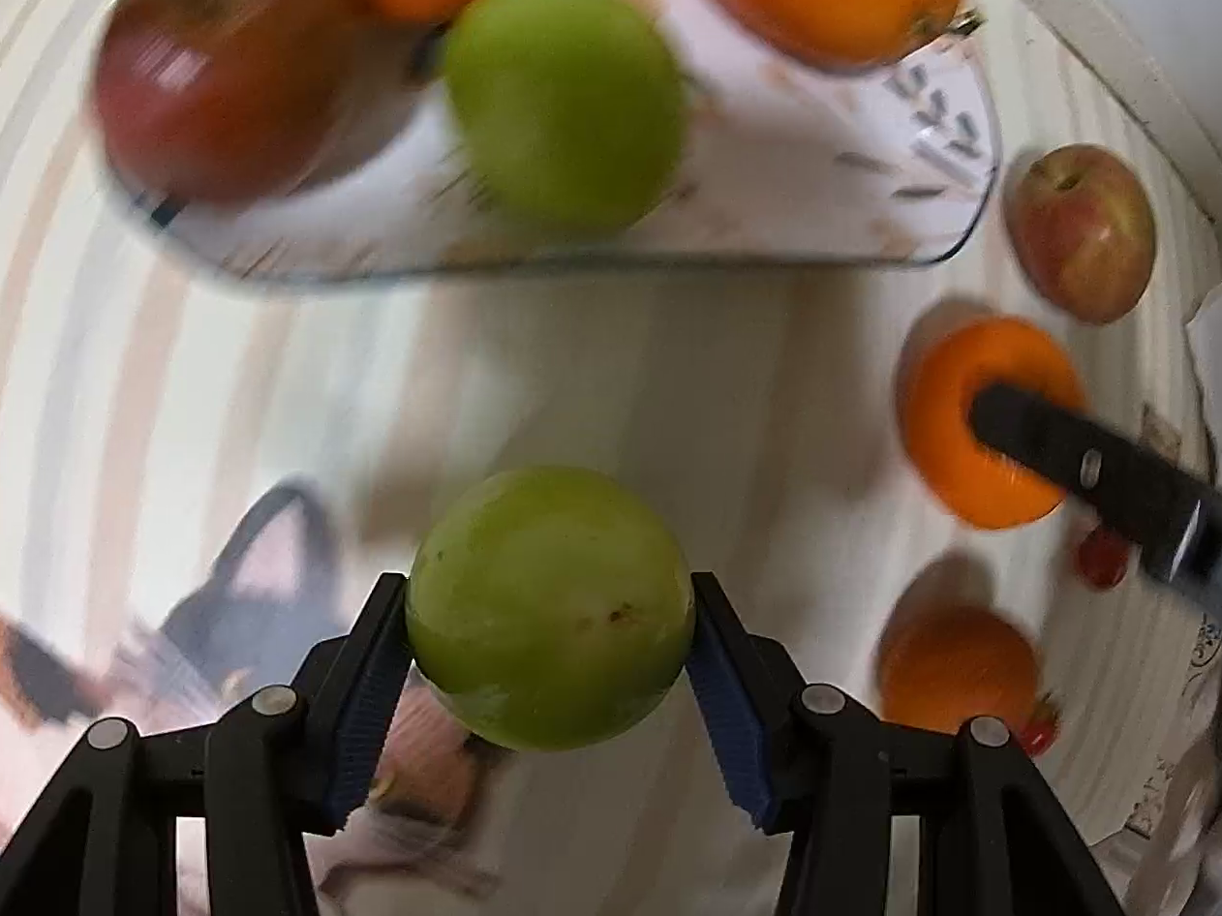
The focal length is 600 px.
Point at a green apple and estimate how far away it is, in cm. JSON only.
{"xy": [552, 603], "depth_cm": 8.2}
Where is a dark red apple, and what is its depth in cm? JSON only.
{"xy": [229, 53], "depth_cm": 8.0}
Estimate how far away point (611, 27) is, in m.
0.094
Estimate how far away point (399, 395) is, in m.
0.144
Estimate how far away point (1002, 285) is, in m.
0.169
